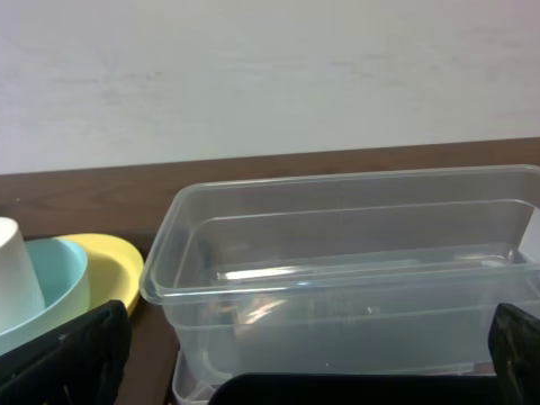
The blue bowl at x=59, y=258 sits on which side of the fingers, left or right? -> left
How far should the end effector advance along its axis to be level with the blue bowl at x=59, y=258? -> 20.9 centimeters
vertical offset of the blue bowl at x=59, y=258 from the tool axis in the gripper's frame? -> down 11.6 centimeters
